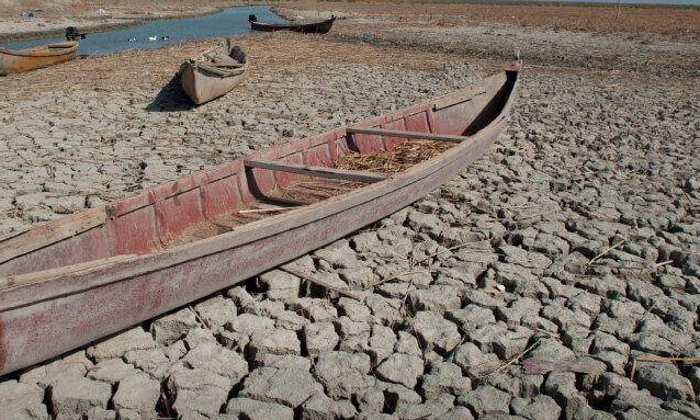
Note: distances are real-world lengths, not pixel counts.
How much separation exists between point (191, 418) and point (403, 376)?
1124 millimetres

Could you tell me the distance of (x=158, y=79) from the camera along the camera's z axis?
12.1 meters

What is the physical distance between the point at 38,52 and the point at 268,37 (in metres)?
10.4

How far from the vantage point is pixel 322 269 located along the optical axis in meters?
4.38

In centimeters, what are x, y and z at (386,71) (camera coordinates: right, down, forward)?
(83, -322, 1420)

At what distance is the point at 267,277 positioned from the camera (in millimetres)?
4123

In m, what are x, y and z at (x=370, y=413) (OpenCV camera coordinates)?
(0.09, 0.99, 2.94)

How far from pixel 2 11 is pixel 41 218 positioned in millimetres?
38262

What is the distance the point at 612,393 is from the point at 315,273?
1.99 meters

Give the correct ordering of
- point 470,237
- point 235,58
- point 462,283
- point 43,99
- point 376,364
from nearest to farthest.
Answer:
1. point 376,364
2. point 462,283
3. point 470,237
4. point 43,99
5. point 235,58

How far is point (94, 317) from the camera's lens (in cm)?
303

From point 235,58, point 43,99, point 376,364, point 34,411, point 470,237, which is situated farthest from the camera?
point 235,58

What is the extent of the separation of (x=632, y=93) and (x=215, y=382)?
11.1 metres

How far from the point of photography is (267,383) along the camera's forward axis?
10.3 feet

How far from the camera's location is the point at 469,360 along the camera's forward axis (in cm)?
343

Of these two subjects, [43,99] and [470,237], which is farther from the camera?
[43,99]

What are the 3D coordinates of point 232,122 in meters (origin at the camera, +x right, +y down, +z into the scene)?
(-1.78, -1.32, 8.94)

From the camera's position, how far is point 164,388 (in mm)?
3071

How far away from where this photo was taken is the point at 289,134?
8335 millimetres

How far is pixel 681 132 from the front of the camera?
892 centimetres

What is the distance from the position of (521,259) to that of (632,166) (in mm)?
3339

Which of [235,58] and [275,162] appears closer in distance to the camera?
[275,162]

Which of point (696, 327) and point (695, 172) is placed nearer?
point (696, 327)
